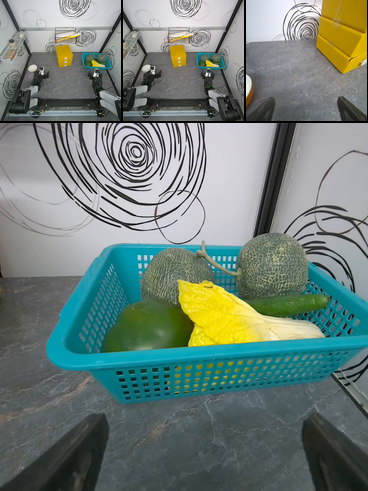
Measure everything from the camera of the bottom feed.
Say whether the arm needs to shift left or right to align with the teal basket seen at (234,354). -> Right.
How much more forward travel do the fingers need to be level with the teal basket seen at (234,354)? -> 77 mm.
